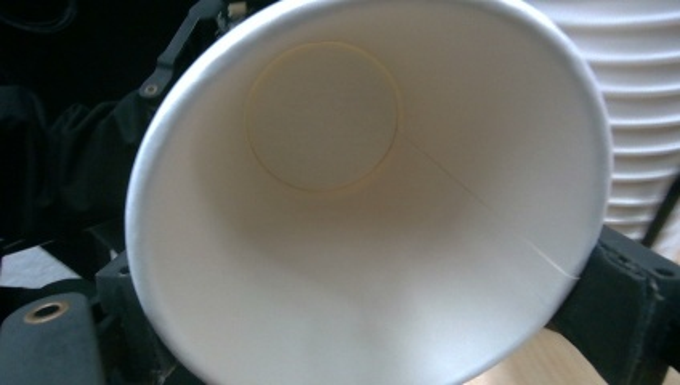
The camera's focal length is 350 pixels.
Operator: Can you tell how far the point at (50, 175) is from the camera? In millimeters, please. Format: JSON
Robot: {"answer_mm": 365}
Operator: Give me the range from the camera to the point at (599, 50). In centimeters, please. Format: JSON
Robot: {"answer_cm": 12.1}
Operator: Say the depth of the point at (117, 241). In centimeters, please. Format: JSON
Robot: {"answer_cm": 45.0}
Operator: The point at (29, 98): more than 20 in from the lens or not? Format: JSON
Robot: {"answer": false}
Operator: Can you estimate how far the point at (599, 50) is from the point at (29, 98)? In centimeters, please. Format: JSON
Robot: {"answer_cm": 48.9}
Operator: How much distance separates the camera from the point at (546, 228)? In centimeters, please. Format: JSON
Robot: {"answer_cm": 7.5}
